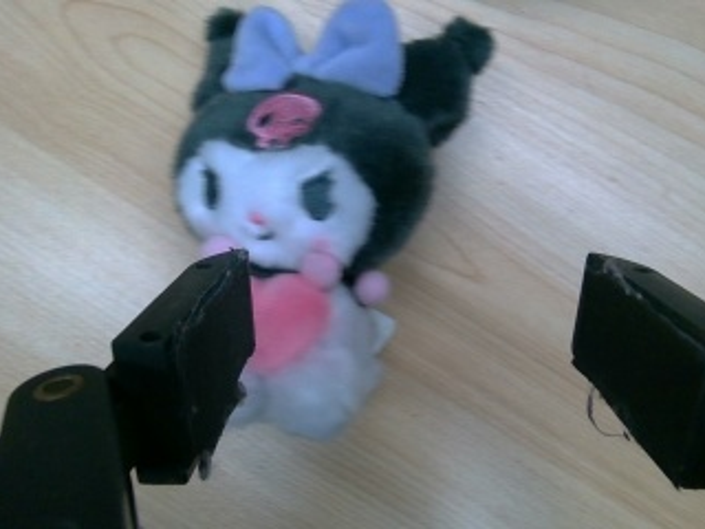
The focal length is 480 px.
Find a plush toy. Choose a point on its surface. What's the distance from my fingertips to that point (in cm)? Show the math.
Where the fingertips would meet: pixel (411, 292), depth ≈ 11.2 cm
Plush toy: pixel (320, 124), depth ≈ 11.8 cm
Ahead = object depth - fingertip depth = 11.8 - 11.2 = 0.6 cm
Right of the fingertips ≈ -2.2 cm
Down from the fingertips ≈ -4.1 cm
Distance = √(ahead² + right² + down²) = √(0.6² + (-2.2)² + (-4.1)²) = 4.7 cm
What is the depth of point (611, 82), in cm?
17.2
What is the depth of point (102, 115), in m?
0.17
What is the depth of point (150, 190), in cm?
16.6
